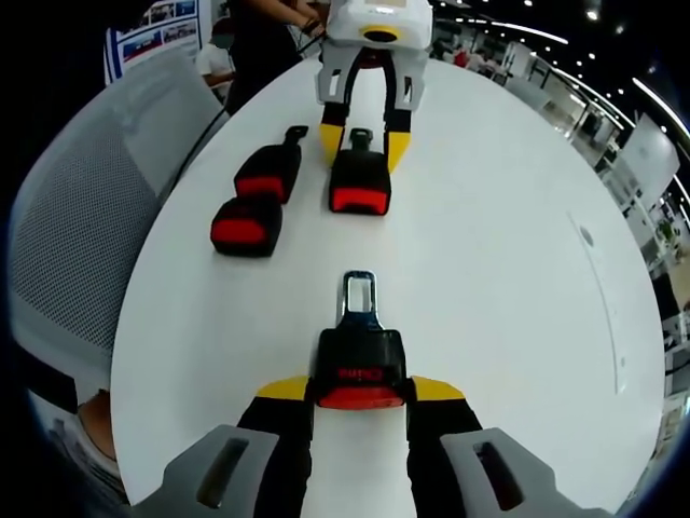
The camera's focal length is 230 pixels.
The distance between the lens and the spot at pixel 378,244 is 0.18 meters.
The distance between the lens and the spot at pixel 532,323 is 0.16 meters.
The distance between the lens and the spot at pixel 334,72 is 0.15 meters.
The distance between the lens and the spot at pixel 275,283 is 0.16 meters.
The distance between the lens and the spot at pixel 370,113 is 0.31 meters.
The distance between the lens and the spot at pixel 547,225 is 0.23 meters.
